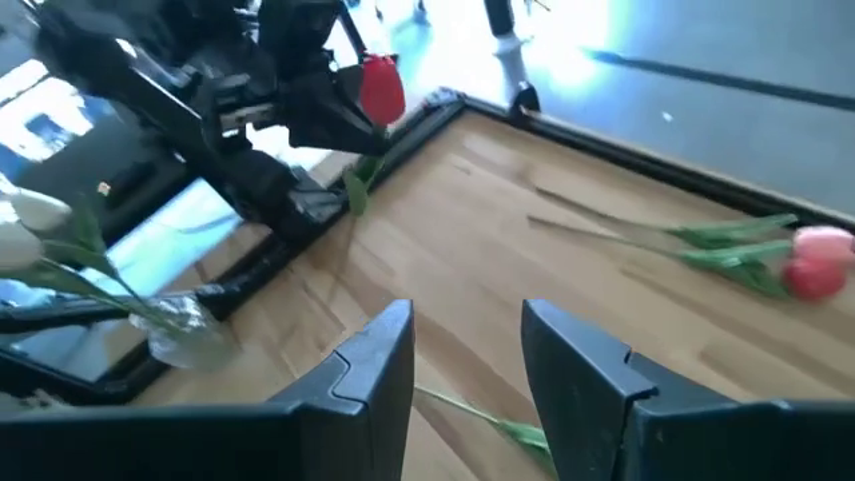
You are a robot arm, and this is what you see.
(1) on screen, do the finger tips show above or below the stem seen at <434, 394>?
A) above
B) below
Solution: A
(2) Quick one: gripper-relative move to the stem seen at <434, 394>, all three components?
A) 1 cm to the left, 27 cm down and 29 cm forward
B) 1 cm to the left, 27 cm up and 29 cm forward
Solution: A
